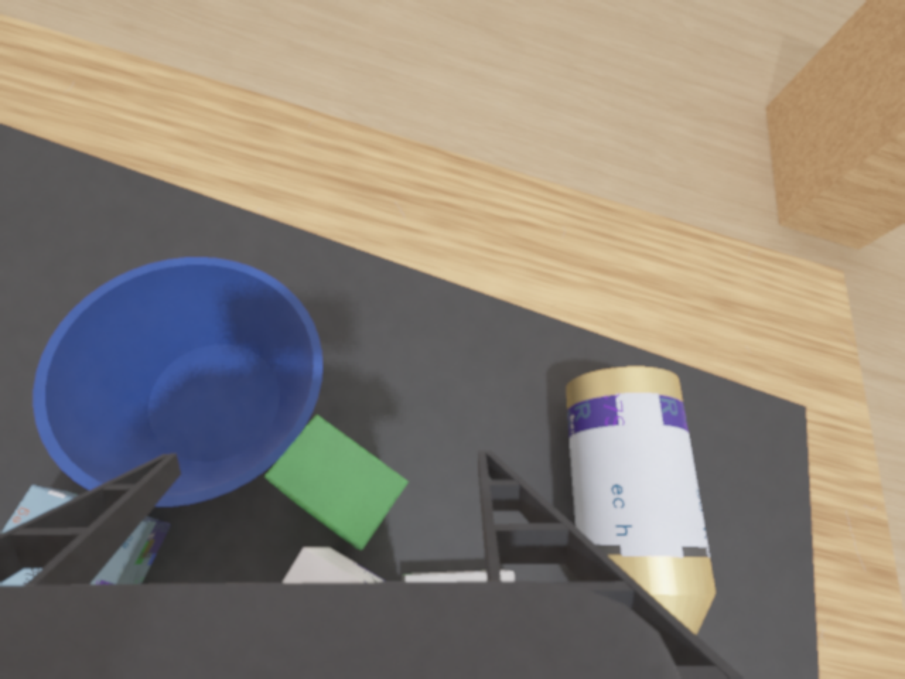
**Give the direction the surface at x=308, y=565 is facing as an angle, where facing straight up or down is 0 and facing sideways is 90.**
About 0°

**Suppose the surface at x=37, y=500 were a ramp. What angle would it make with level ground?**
About 0°

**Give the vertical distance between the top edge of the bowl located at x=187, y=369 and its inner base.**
About 52 millimeters

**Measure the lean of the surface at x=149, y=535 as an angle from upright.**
About 1°

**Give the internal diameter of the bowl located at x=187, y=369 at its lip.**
About 113 millimeters

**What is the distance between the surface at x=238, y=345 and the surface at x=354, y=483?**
About 146 millimeters

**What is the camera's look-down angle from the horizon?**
About 64°

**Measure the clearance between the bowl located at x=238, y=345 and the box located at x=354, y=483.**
About 8 millimeters

